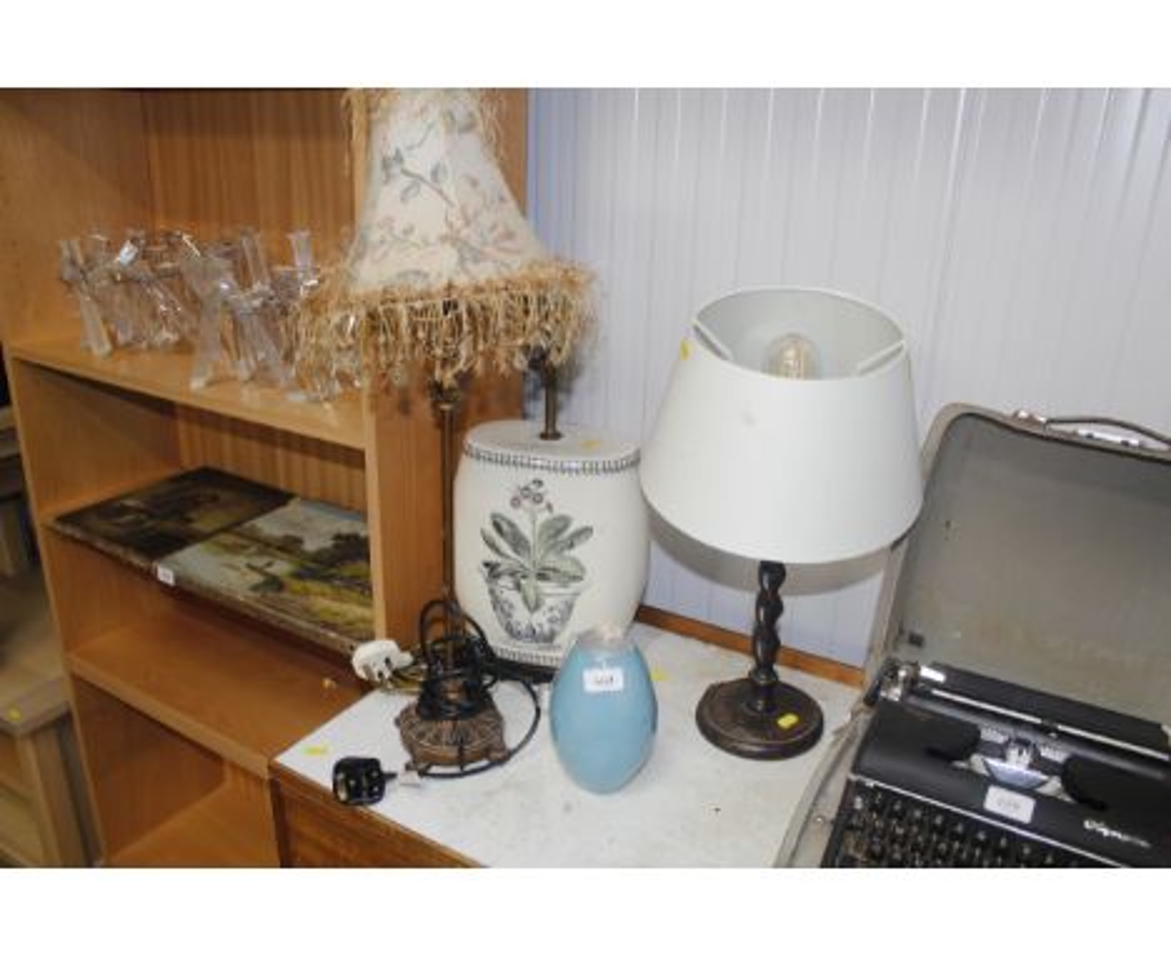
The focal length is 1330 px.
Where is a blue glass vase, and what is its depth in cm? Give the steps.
Pixel: (604, 709)
Edges: (601, 792), (606, 626)
Size in pixels = √((606 - 601)² + (792 - 626)²) = 166 px
Actual size ≈ 16.0 cm
Depth = focal length × actual size / size in pixels = 1330 × 16.0 / 166 = 128.2 cm
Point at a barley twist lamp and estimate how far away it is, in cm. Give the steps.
Pixel: (781, 469)
Edges: (751, 754), (801, 289)
Size in pixels = √((801 - 751)² + (754 - 289)²) = 468 px
Actual size ≈ 42.3 cm
Depth = focal length × actual size / size in pixels = 1330 × 42.3 / 468 = 120.2 cm
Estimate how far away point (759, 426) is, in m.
1.174
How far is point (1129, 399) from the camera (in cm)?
129.4
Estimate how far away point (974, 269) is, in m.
1.332
